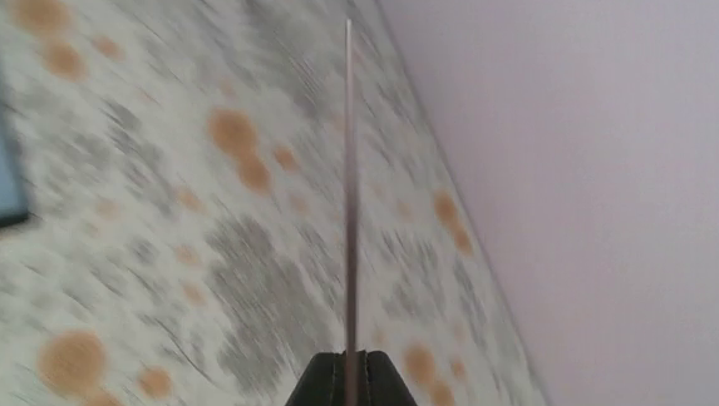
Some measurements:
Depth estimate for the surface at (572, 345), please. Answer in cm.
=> 58.8 cm
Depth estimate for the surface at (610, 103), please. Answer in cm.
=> 49.6 cm
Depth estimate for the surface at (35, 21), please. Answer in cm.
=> 39.1 cm
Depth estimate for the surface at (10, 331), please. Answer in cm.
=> 32.6 cm
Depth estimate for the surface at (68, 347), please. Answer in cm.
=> 34.3 cm
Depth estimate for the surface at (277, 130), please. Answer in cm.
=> 50.2 cm
